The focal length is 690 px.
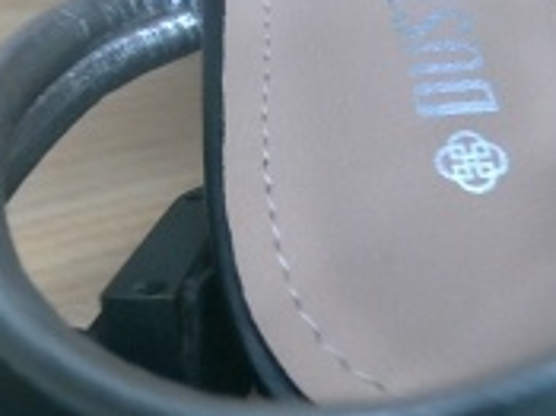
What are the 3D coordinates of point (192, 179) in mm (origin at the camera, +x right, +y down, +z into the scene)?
(-15, -5, 132)

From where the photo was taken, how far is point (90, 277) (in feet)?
0.406

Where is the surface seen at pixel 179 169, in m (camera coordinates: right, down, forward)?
(-0.018, -0.007, 0.133)

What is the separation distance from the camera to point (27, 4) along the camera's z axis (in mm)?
155

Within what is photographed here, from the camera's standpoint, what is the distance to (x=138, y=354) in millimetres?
73

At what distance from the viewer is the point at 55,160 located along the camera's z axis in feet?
0.446

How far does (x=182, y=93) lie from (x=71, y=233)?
0.114 ft

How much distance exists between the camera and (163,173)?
13.3 centimetres

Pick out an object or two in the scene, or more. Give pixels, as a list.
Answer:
- tan insole [436, 147]

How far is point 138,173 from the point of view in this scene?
0.438ft

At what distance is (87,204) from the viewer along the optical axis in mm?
131

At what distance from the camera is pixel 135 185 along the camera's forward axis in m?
0.132
